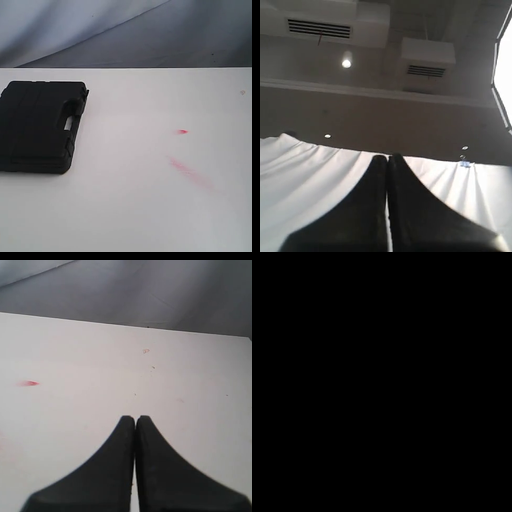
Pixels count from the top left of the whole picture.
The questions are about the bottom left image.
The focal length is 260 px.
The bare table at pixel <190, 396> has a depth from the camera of 0.452 metres.
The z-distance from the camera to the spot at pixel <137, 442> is 0.100 metres.
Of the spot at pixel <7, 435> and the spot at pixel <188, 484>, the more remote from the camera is the spot at pixel <7, 435>.
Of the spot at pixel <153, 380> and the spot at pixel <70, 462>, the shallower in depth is the spot at pixel <70, 462>.
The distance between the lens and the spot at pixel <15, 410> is 0.385 metres.
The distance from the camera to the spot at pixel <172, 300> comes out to 0.935 metres.
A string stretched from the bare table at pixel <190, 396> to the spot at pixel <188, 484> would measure 0.401 metres.
